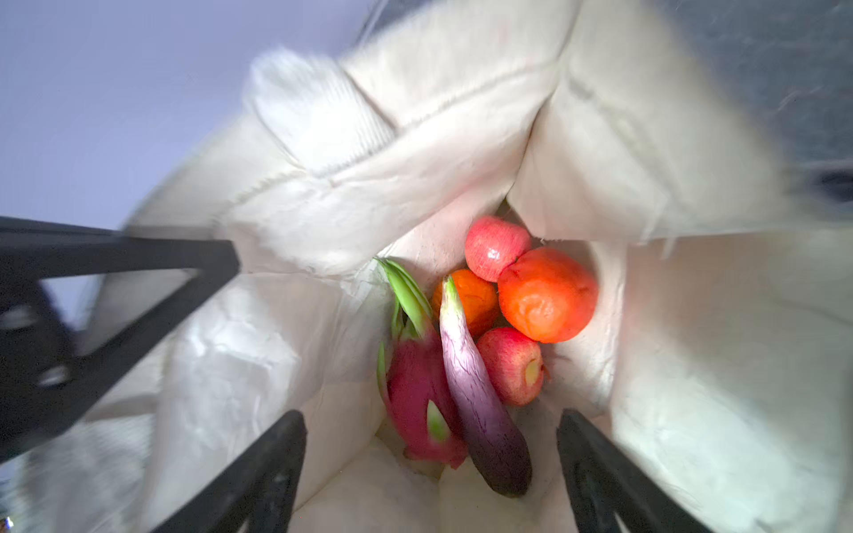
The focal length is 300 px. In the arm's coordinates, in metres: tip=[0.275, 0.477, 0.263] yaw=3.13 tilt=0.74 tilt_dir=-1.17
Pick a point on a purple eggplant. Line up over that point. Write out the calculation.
Purple eggplant: pixel (480, 405)
Where the gripper would land: (495, 360)
Offset right in the image ≈ -0.011 m
Offset up in the image ≈ -0.030 m
Image right, in the arm's axes = (cos(yaw), sin(yaw)) = (cos(3.13), sin(3.13)) = (-1.000, 0.012)
Image up, in the arm's axes = (-sin(yaw), cos(yaw)) = (-0.012, -1.000)
Move = offset right × image right + offset up × image up = -0.011 × (-1.000, 0.012) + (-0.030) × (-0.012, -1.000) = (0.011, 0.030) m
Target = tip + move = (0.275, 0.477) + (0.011, 0.030) = (0.286, 0.507) m
Length of the move = √(0.011² + 0.030²) = 0.032 m
Lined up before moving (within 0.02 m)? 0.032 ≥ 0.02, so no
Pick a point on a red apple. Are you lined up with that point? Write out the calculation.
Red apple: pixel (496, 247)
Where the gripper would land: (495, 360)
Offset right in the image ≈ 0.005 m
Offset up in the image ≈ 0.089 m
Image right, in the arm's axes = (cos(yaw), sin(yaw)) = (cos(3.13), sin(3.13)) = (-1.000, 0.012)
Image up, in the arm's axes = (-sin(yaw), cos(yaw)) = (-0.012, -1.000)
Move = offset right × image right + offset up × image up = 0.005 × (-1.000, 0.012) + 0.089 × (-0.012, -1.000) = (-0.006, -0.089) m
Target = tip + move = (0.275, 0.477) + (-0.006, -0.089) = (0.269, 0.388) m
Length of the move = √((-0.006)² + (-0.089)²) = 0.089 m
Lined up (within 0.02 m)? 0.089 ≥ 0.02, so no
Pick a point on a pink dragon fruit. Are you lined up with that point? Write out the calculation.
Pink dragon fruit: pixel (416, 383)
Where the gripper would land: (495, 360)
Offset right in the image ≈ -0.066 m
Offset up in the image ≈ -0.019 m
Image right, in the arm's axes = (cos(yaw), sin(yaw)) = (cos(3.13), sin(3.13)) = (-1.000, 0.012)
Image up, in the arm's axes = (-sin(yaw), cos(yaw)) = (-0.012, -1.000)
Move = offset right × image right + offset up × image up = -0.066 × (-1.000, 0.012) + (-0.019) × (-0.012, -1.000) = (0.066, 0.018) m
Target = tip + move = (0.275, 0.477) + (0.066, 0.018) = (0.341, 0.495) m
Length of the move = √(0.066² + 0.018²) = 0.068 m
Lined up (within 0.02 m)? 0.068 ≥ 0.02, so no
